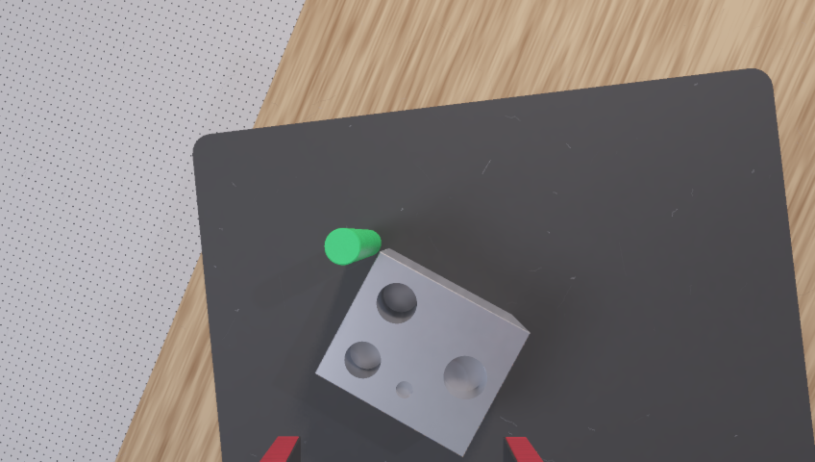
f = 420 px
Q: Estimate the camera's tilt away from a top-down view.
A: Around 3 degrees
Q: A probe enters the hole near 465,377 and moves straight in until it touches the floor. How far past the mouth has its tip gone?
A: Around 0.012m
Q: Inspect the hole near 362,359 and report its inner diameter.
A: Around 0.021m
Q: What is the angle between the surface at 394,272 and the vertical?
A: Around 90 degrees
